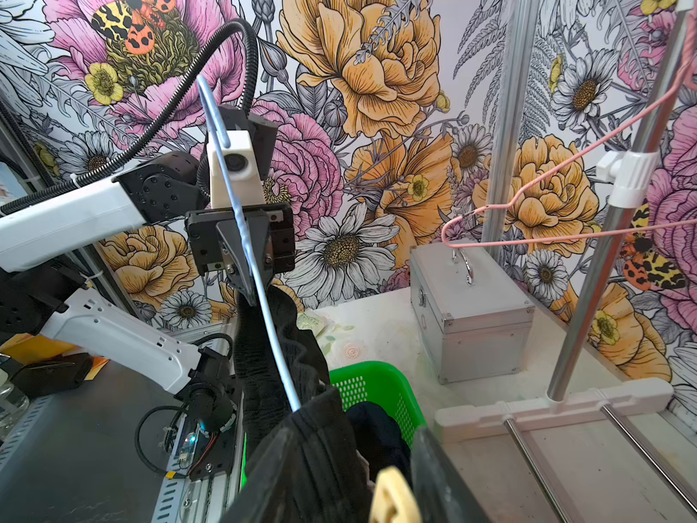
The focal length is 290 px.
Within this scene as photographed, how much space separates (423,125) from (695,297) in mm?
556

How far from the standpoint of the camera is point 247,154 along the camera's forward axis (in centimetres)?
24.0

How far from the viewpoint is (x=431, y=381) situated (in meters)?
0.58

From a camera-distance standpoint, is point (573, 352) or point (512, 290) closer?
point (573, 352)

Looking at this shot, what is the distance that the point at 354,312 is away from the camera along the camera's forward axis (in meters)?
0.78

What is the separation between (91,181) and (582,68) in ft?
2.59

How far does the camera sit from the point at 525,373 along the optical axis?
567 millimetres

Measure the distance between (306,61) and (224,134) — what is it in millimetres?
462

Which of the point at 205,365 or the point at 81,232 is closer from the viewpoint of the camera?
the point at 81,232

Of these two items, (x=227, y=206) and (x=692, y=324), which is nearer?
(x=227, y=206)

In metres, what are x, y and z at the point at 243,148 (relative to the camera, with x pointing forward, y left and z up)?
(0.235, 0.083, 0.082)

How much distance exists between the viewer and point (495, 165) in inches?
30.10

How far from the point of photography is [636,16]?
1.484ft

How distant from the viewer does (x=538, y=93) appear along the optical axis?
63.9 cm

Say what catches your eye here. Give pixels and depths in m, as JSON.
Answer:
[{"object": "metal box", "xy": [467, 307], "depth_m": 0.505}]

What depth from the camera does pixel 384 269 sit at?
0.86m

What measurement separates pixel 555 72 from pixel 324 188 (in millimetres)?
524

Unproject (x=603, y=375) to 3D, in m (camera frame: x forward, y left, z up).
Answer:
(0.541, -0.487, -0.203)
